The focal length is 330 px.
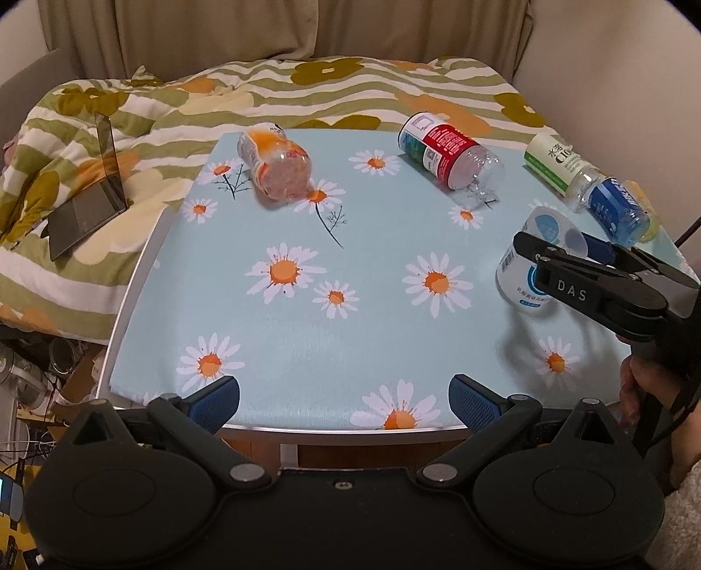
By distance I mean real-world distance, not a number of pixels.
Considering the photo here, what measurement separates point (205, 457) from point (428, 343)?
202mm

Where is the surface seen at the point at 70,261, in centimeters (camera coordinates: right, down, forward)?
(-56.8, -8.9, 49.6)

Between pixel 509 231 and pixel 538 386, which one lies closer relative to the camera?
pixel 538 386

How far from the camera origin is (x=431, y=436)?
0.20m

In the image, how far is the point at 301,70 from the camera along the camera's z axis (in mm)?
966

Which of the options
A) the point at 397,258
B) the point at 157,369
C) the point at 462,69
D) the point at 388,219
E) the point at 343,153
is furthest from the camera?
the point at 462,69

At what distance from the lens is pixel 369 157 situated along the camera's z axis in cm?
36.8

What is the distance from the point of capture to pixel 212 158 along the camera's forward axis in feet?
1.19

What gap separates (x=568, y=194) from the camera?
13.49 inches

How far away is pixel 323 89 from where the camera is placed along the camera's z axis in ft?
2.83

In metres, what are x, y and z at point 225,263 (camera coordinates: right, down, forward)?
(-0.105, -0.036, 0.275)

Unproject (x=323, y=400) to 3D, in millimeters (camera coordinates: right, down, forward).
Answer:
(-14, 65, 215)

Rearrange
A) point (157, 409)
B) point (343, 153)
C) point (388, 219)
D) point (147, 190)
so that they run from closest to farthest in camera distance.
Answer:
1. point (157, 409)
2. point (388, 219)
3. point (343, 153)
4. point (147, 190)

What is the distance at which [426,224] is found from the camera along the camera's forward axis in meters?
0.31

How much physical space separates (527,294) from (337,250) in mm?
169

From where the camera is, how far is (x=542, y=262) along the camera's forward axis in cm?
16.7

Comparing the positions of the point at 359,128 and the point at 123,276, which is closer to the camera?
the point at 123,276

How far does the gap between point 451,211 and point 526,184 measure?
148 mm

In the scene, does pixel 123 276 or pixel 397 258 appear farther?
pixel 123 276

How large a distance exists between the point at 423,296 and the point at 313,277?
9.3cm

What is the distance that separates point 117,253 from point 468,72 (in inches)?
53.39

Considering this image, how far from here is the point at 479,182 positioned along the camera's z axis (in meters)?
0.33

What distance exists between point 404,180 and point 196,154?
59.9 cm
